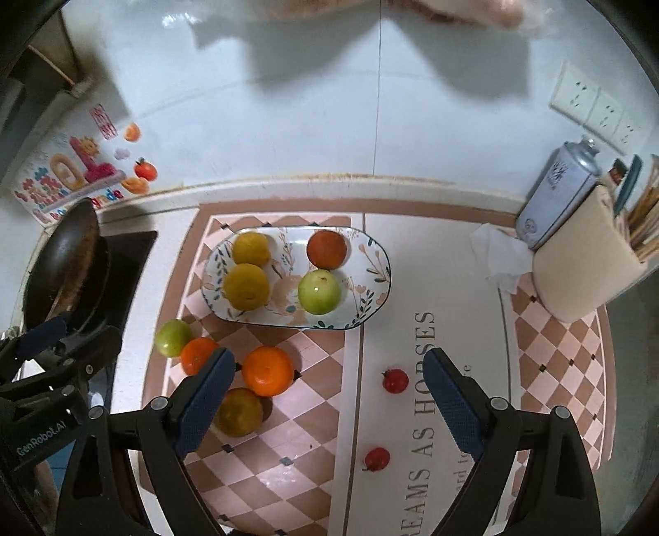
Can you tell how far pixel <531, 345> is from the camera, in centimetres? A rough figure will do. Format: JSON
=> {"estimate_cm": 29}
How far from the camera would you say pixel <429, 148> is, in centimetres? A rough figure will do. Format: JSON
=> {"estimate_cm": 33}
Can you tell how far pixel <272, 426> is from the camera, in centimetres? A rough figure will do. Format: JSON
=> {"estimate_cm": 28}
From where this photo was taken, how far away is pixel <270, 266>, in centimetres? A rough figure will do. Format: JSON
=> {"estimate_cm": 38}
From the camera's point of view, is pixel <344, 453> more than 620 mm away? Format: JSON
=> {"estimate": false}
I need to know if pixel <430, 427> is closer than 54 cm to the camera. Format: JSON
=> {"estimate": true}
